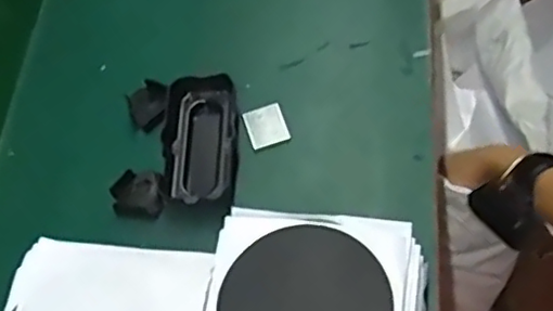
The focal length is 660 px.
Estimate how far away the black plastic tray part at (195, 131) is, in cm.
49.6
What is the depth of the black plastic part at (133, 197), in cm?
49.0
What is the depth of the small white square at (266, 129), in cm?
51.5
